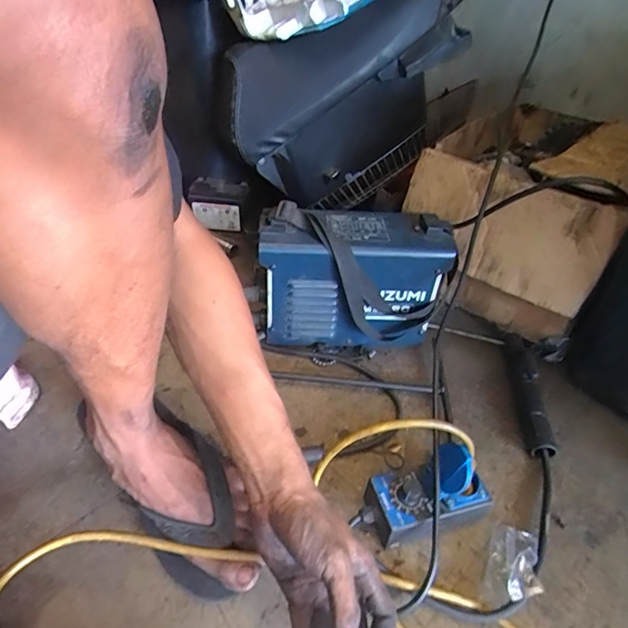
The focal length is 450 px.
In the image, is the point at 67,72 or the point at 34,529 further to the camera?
the point at 34,529

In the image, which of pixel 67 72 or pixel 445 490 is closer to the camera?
pixel 67 72

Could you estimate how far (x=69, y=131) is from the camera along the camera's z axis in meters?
0.16

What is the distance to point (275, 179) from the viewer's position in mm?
879

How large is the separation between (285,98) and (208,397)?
60.4cm

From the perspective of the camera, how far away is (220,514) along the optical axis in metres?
0.43

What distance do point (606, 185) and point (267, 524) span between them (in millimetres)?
540

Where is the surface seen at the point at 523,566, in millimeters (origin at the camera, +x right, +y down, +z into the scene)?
(207, 250, 442)

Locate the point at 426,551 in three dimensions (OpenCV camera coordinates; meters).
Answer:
(0.115, 0.243, 0.457)

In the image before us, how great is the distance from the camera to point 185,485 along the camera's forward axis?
16.71 inches

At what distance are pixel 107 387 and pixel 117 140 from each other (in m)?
0.22

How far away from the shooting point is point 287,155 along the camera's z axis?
0.81 metres

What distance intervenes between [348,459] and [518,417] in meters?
0.24

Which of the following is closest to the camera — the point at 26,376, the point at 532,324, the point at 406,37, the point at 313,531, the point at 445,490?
the point at 313,531

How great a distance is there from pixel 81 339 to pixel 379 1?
746 mm

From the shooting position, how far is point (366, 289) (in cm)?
61.4

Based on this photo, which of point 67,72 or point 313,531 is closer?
point 67,72

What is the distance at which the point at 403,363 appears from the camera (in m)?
0.67

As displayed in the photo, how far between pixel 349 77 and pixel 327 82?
4.2cm

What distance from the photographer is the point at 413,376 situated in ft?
2.13

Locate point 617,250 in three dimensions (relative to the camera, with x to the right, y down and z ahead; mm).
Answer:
(353, -74, 519)

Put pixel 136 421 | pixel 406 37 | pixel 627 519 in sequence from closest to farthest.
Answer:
pixel 136 421
pixel 627 519
pixel 406 37

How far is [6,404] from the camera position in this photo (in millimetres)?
534
